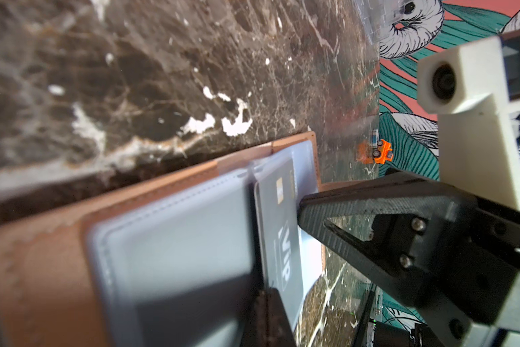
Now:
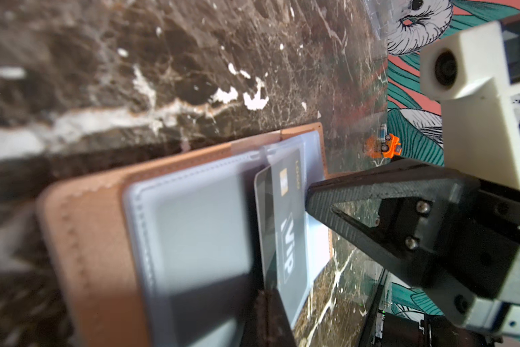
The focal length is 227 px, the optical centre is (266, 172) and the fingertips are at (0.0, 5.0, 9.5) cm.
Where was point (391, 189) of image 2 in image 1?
[386, 205]
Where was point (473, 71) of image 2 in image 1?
[472, 87]
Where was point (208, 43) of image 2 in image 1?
[176, 66]
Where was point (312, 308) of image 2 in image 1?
[301, 336]
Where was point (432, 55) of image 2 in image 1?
[430, 67]
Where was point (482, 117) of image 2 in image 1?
[480, 134]
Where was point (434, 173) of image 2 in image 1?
[430, 190]
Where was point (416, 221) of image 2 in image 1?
[411, 238]
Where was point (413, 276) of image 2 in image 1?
[407, 296]
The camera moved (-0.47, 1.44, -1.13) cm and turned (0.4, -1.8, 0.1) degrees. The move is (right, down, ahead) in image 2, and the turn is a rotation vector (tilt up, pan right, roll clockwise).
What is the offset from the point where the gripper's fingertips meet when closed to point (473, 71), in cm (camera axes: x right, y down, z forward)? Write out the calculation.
In image 1: (472, 87)
Lens distortion: small, but non-square pixels can throw off triangulation
Depth by eye ≈ 11.3 cm
Right of the camera ≈ 10.4 cm
Down from the camera ≈ -4.7 cm
Offset = (right, down, depth) - fingertips = (10.4, -4.7, 11.3) - (0.0, 5.0, 9.5) = (10.4, -9.7, 1.8) cm
If I closed now, would that point be between the fingertips? no
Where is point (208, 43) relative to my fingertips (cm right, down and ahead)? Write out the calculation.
In image 1: (176, 66)
Lens distortion: small
Corrected for the turn = (176, 66) rotated by (-0.4, 1.8, -0.1) degrees = (184, 69)
Disparity in y = 69 - 43 = 26 px
Pixels from centre = 69 - 172 = -103 px
Depth = (focal length * move down - pixels from centre * move ahead) / disparity = (227 * 1.44 - (-103) * (-1.13)) / 26 = (326.88 - 116.39) / 26 = 210.49 / 26 = 8.1 cm
Right of the camera ≈ -2.1 cm
Down from the camera ≈ -4.3 cm
Offset = (right, down, depth) - fingertips = (-2.1, -4.3, 8.1) - (0.0, 5.0, 9.5) = (-2.1, -9.3, -1.4) cm
If I closed now, would that point be between the fingertips? no
